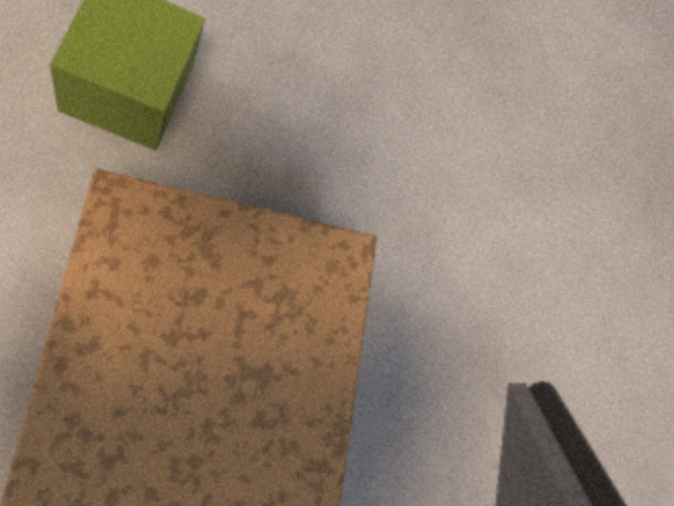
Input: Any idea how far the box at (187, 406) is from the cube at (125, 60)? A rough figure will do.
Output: around 8 centimetres
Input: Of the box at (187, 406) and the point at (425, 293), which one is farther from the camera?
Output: the point at (425, 293)
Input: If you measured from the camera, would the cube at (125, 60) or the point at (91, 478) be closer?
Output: the point at (91, 478)
